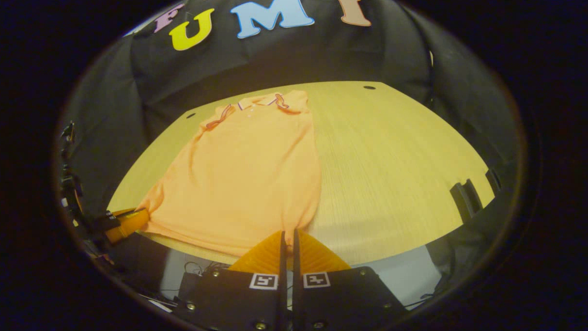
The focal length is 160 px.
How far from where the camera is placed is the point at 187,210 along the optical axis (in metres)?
0.201

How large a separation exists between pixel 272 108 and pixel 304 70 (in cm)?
36.0

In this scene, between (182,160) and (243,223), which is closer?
(243,223)

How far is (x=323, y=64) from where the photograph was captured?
55.8cm

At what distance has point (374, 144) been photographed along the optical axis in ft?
0.877

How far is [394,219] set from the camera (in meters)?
0.160

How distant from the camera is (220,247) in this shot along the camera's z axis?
0.157 m

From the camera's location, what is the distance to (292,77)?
61.8 centimetres

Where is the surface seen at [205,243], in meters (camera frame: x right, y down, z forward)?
(-0.120, 0.120, 0.160)

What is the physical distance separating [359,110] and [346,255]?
0.390m

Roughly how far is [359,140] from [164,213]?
398 millimetres

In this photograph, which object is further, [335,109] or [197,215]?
[335,109]

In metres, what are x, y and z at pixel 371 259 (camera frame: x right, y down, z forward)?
(0.090, 0.119, 0.128)

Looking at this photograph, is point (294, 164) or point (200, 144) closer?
point (294, 164)

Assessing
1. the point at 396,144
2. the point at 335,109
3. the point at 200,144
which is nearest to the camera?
the point at 396,144

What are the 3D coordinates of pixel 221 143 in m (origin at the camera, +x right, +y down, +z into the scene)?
(-0.171, -0.060, 0.333)

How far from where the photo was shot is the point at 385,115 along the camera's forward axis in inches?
13.46

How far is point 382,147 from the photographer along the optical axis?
257 mm

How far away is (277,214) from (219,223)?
0.085 meters

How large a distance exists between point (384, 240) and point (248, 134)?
1.143ft

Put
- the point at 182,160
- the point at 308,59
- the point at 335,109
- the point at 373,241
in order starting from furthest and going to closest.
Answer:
the point at 308,59 → the point at 335,109 → the point at 182,160 → the point at 373,241

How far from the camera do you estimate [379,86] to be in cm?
54.6

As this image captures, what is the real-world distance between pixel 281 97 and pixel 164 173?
16.31 inches
